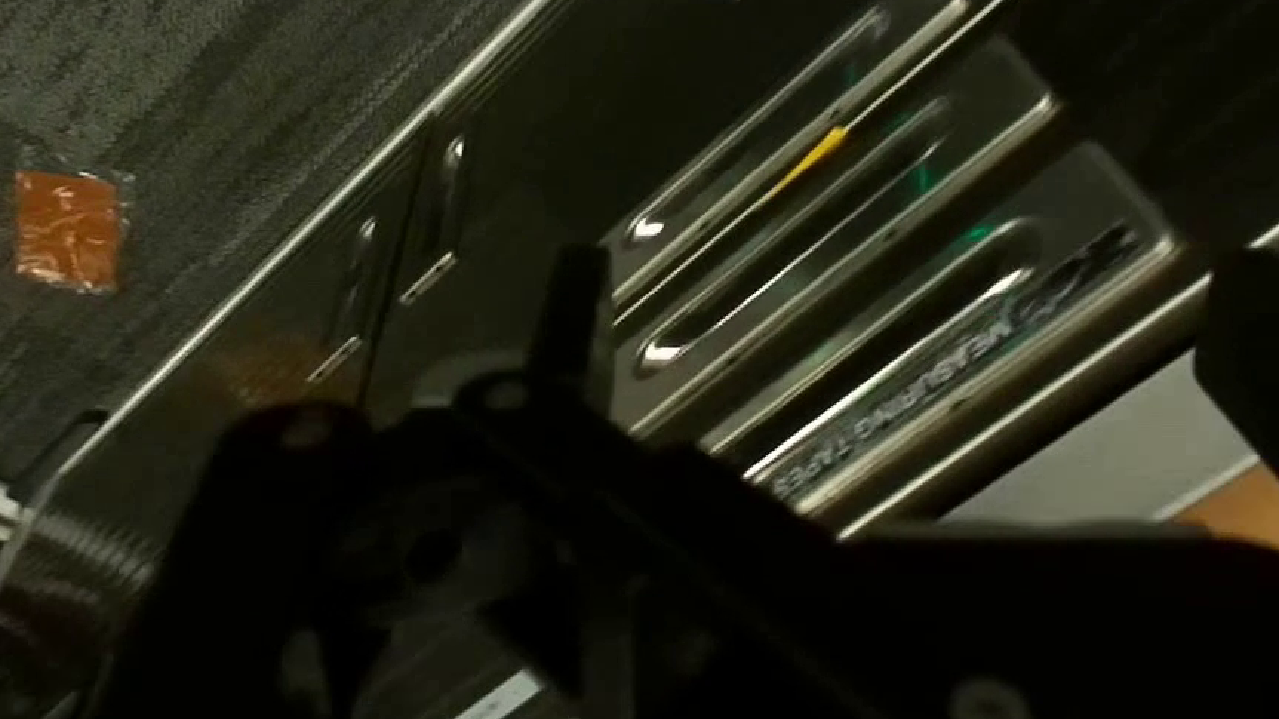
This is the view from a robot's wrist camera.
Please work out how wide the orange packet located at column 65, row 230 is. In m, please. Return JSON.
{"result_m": 0.12}
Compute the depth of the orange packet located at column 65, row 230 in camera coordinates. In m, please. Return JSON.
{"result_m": 1.28}
